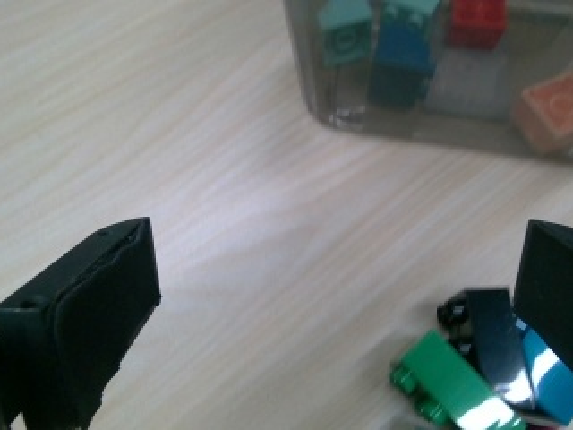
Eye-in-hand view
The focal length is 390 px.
- depth reading for the spot at pixel (x=394, y=83): 7.2 inches.
- distance from the spot at pixel (x=394, y=83) to the spot at pixel (x=566, y=205): 4.8 inches.
- range to the spot at pixel (x=154, y=192): 9.2 inches.
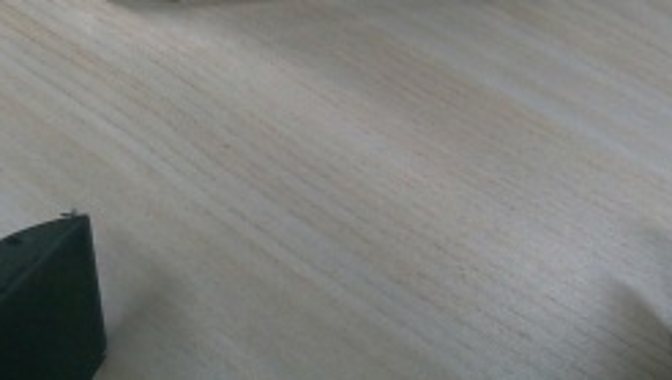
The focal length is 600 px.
- depth reading for the spot at pixel (x=498, y=370): 3.7 inches.
- distance from the spot at pixel (x=405, y=86) to the spot at pixel (x=258, y=148): 1.3 inches.
- range to the spot at pixel (x=258, y=148): 4.5 inches.
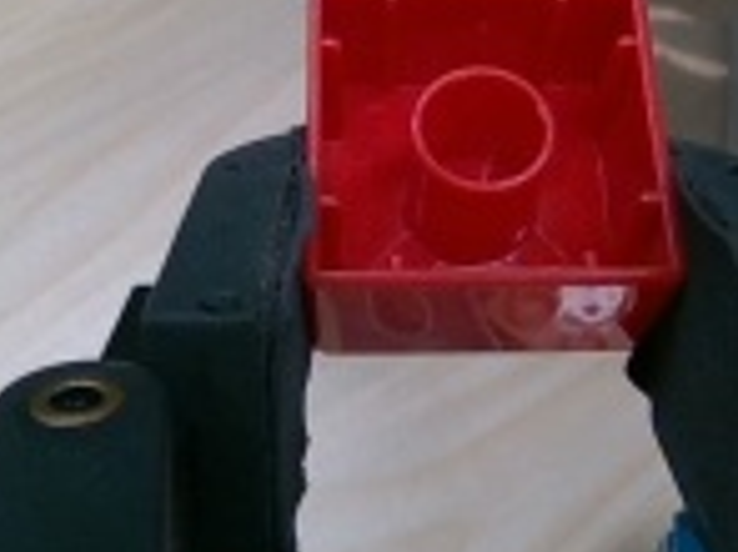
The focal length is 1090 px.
- depth reading for the spot at pixel (x=735, y=92): 7.3 inches.
- distance from the spot at pixel (x=62, y=203) to the spot at pixel (x=650, y=539): 6.5 inches.
- range to the spot at pixel (x=599, y=529): 9.2 inches.
